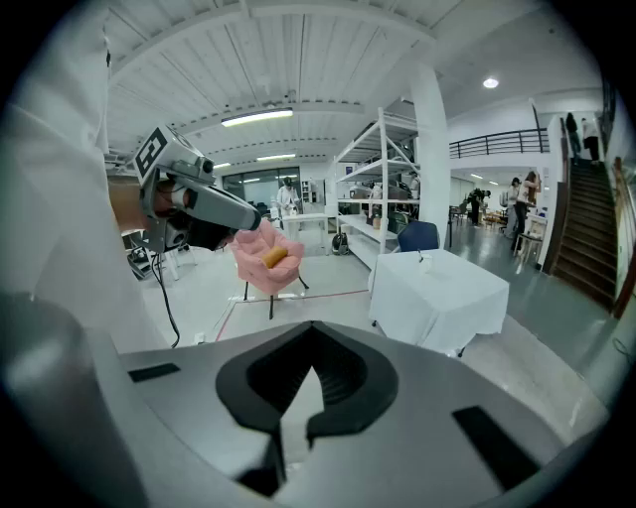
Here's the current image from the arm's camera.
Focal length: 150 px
As the crow flies, the cup near (424, 261) to the table near (448, 297) is 0.24 meters.
From where the picture was taken, the cup near (424, 261) is about 0.72 meters away.
Point (267, 170) and point (252, 274) sit about 5.57 meters from each other.
In this image, the depth of point (222, 203) is roughly 0.14 meters.
Looking at point (303, 275) and the table near (448, 297), the camera sits closer to the table near (448, 297).
